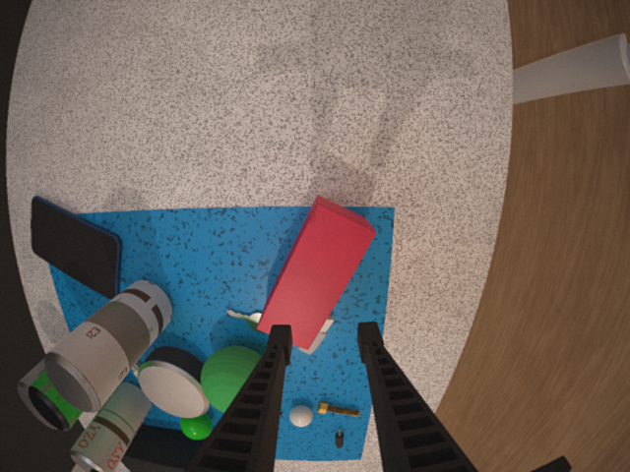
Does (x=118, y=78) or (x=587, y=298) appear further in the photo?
(x=587, y=298)

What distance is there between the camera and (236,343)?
0.850 feet

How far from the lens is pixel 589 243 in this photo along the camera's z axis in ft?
0.865

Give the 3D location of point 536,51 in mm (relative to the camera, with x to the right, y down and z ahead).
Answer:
(403, -335, 331)

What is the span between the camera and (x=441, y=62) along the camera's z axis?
19.2 cm

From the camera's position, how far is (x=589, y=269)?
0.260 meters

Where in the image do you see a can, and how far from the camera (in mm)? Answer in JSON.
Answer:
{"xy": [107, 345], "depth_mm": 152}

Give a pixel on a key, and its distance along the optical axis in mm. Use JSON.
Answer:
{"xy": [248, 318], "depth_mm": 247}

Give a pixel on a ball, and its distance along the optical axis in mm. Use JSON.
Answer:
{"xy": [226, 374], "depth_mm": 205}

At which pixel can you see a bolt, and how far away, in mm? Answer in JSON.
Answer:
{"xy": [325, 406], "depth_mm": 269}

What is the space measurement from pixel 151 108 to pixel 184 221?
0.106 m

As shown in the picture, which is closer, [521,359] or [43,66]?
[43,66]

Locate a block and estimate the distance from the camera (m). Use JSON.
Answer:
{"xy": [316, 270], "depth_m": 0.189}

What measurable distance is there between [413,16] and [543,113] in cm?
35.2

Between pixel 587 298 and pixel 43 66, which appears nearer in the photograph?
pixel 43 66

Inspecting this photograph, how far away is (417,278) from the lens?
0.241 m

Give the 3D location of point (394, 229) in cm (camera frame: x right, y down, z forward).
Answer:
(6.5, -0.5, 22.9)

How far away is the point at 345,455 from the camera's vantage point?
310 millimetres

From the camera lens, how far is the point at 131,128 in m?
0.208

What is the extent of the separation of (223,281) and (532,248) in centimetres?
47.8

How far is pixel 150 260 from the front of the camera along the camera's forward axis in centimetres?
23.8

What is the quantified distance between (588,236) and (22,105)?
2.492 feet

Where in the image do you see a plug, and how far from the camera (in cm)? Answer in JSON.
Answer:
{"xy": [340, 439], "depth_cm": 28.4}
